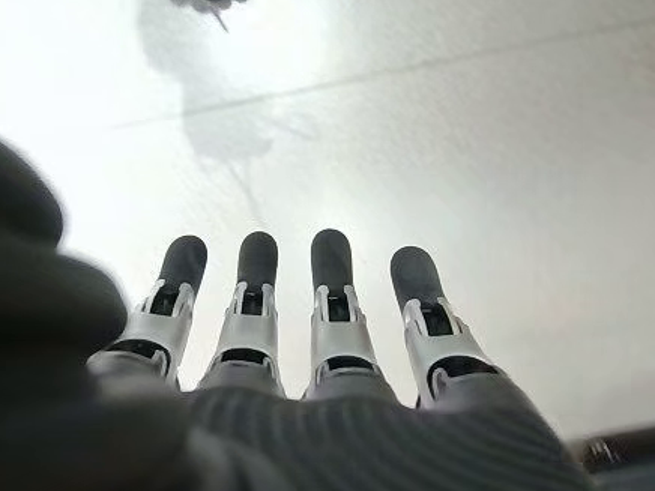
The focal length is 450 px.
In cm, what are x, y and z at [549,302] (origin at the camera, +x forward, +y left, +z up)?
(84.0, -37.5, -9.9)

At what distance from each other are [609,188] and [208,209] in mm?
601

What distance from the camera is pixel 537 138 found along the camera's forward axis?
68.3cm

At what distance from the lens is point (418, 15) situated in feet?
1.877

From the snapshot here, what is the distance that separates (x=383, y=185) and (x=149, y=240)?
35.8 centimetres

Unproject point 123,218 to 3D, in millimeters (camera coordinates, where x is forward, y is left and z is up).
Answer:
(619, 298, 40)

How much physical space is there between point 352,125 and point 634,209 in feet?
1.555

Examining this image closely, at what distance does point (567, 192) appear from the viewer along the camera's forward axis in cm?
73.5

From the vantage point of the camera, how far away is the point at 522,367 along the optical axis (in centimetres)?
91.1

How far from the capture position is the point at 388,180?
67.1 centimetres

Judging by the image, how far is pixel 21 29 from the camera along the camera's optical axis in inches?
19.15

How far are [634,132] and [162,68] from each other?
65.8 centimetres

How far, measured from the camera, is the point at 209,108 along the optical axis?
1.880 ft

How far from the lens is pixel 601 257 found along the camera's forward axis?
0.809m

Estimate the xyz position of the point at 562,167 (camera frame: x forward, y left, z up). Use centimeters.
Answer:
(71.3, -33.6, 11.3)

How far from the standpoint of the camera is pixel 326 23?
1.823 ft

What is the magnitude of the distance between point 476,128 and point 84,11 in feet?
1.730

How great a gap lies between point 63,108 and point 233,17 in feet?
0.807
